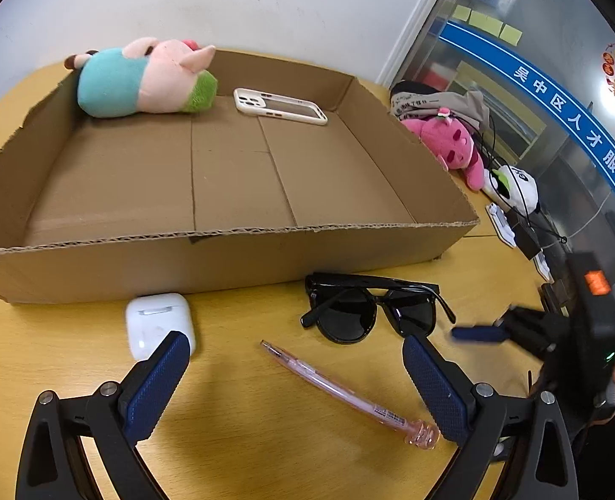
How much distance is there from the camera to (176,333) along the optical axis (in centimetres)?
9.8

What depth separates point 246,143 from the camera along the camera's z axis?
0.28 metres

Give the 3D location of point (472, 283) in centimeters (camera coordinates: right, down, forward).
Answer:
(22.0, 4.3, 29.5)

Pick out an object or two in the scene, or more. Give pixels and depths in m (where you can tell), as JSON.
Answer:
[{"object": "blue banner", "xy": [567, 113]}, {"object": "pink plush toy", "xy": [453, 143], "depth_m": 0.444}, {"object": "pink-and-teal plush pig", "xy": [139, 77], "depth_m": 0.196}, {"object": "cream phone case", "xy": [279, 106], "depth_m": 0.365}, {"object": "shallow brown cardboard box", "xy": [215, 257], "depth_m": 0.123}, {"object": "white earbud case", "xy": [156, 319], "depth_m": 0.129}]

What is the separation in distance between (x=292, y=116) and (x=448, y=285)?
1.019ft

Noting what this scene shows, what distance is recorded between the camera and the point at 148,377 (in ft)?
0.22

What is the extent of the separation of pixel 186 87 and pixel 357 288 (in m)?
0.28

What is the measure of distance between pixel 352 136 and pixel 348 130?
0.02m

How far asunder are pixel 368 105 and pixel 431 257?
26.0cm

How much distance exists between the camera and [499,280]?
0.33m

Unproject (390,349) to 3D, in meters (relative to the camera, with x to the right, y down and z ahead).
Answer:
(0.069, 0.081, 0.196)

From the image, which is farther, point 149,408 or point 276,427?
point 276,427

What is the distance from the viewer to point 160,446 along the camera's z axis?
101mm

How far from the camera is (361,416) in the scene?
0.507 ft

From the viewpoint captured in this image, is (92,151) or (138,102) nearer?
(92,151)

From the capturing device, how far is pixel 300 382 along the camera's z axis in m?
0.16

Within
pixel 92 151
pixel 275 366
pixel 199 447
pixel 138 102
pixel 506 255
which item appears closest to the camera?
pixel 199 447

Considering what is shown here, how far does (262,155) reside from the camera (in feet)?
0.92
